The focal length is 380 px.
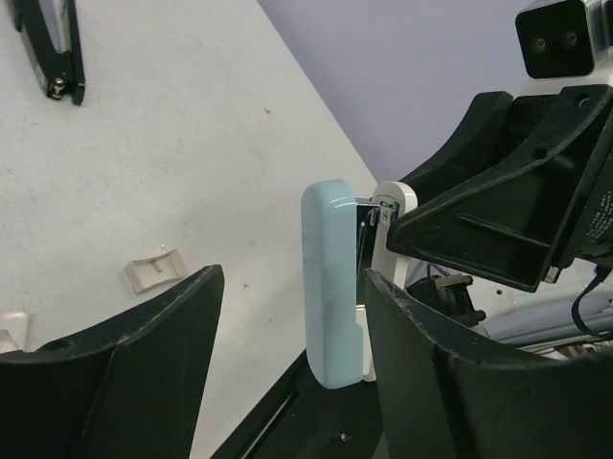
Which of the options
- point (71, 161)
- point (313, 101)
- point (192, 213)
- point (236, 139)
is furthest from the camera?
point (313, 101)

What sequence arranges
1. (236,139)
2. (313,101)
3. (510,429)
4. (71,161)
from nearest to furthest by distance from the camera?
(510,429)
(71,161)
(236,139)
(313,101)

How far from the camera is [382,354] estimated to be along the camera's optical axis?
11.4cm

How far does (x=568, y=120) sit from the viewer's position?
17.1 cm

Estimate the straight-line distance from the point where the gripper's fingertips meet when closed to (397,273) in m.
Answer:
0.06

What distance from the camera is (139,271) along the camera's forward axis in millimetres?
369

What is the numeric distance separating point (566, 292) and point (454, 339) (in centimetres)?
47.5

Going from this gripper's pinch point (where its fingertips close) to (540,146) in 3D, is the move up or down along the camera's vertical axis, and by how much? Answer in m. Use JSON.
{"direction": "up", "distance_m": 0.057}

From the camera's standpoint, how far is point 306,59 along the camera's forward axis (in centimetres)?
77.6

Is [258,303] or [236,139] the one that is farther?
[236,139]

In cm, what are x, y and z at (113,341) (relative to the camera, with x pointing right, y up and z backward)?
(-3.9, -2.2, -7.6)

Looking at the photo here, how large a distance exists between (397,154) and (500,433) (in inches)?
29.59

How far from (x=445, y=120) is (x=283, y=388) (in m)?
0.55

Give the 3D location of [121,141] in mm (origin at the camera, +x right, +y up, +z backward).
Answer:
(-203, 103, -415)

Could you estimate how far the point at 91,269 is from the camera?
1.119ft

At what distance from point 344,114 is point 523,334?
0.57m

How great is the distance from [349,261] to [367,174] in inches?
23.96

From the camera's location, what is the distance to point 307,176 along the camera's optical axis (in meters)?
0.62

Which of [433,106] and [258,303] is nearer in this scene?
[258,303]

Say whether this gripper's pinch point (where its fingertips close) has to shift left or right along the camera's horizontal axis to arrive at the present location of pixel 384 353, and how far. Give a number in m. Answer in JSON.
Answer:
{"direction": "right", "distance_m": 0.029}

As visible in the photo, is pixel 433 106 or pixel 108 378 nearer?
pixel 108 378

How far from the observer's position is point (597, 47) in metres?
0.19

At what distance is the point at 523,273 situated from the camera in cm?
18.5

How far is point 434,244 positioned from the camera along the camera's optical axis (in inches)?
6.81

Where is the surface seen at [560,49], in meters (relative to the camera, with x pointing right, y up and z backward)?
(0.140, 0.101, -0.204)

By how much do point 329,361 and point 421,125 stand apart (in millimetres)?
635

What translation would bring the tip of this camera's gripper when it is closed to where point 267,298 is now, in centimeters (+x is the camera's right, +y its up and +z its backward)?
(-4.0, -6.2, -31.2)
